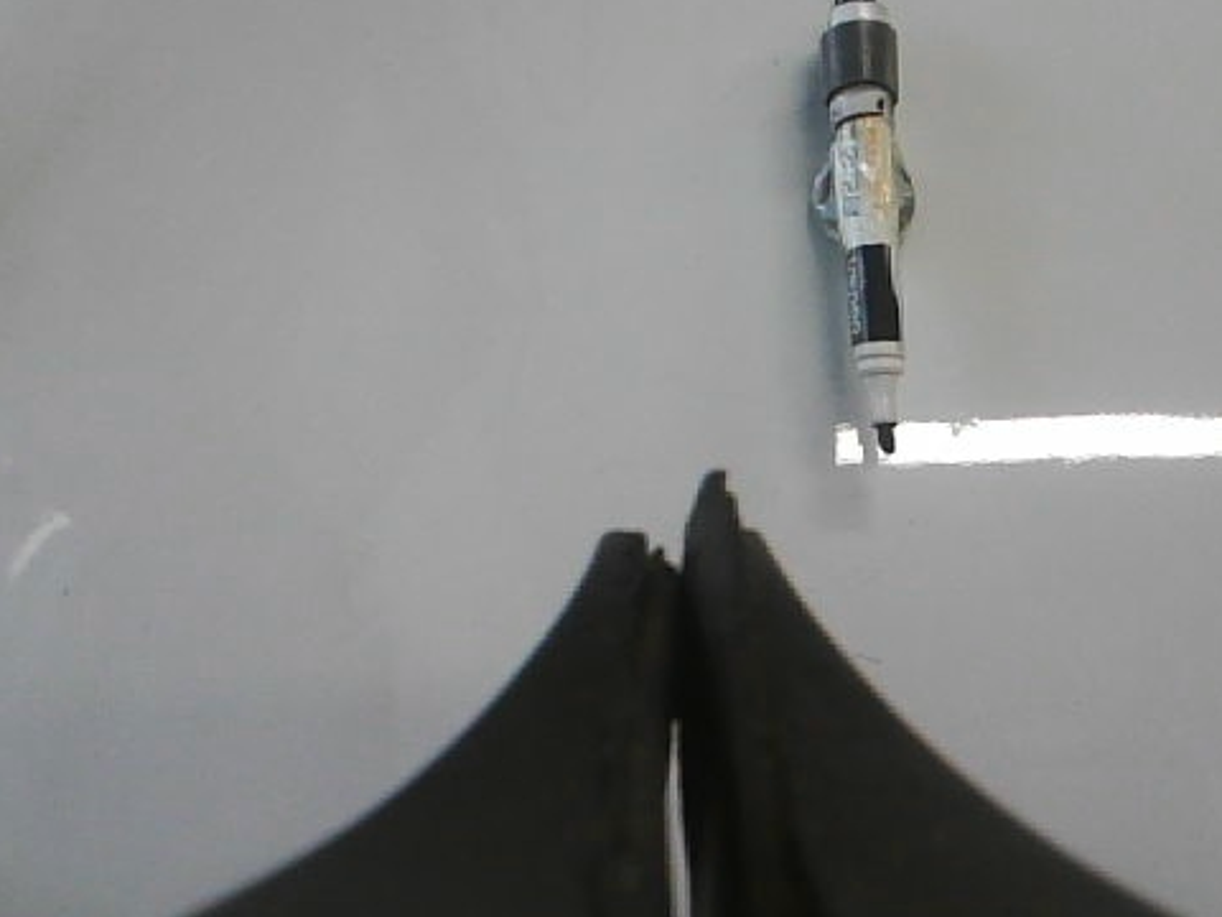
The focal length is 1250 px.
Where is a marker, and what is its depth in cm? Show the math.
Position in the image: (864, 187)
Endpoints: (823, 220), (907, 220)
Size in pixels = 907 − 823 = 84 px
Actual size ≈ 2.5 cm
Distance from the camera = focal length × actual size / size in pixels = 1250 × 2.5 / 84 = 37.2 cm
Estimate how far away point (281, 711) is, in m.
0.362
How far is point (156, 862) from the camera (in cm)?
35.7
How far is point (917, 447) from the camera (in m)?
0.365
